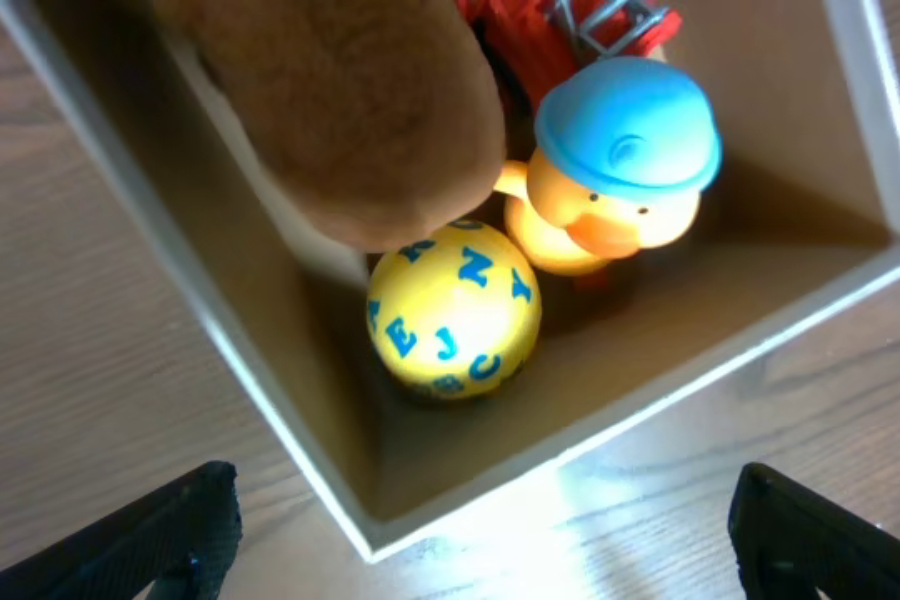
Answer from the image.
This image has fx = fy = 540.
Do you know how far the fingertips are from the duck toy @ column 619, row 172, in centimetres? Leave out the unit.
9.1
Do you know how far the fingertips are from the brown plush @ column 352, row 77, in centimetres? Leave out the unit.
9.6
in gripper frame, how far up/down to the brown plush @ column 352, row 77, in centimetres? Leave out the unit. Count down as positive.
-6.4
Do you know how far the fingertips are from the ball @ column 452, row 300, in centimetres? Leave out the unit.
8.8
